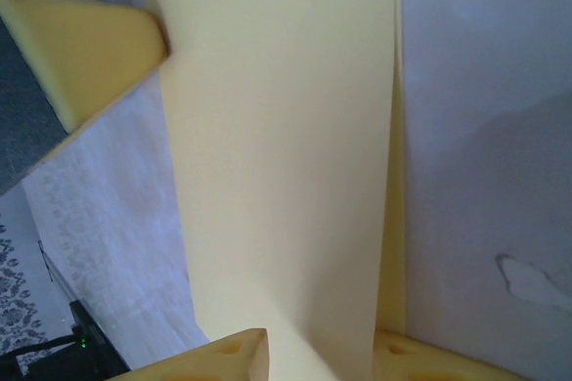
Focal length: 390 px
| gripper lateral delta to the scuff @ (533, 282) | Right by 0.034 m. |
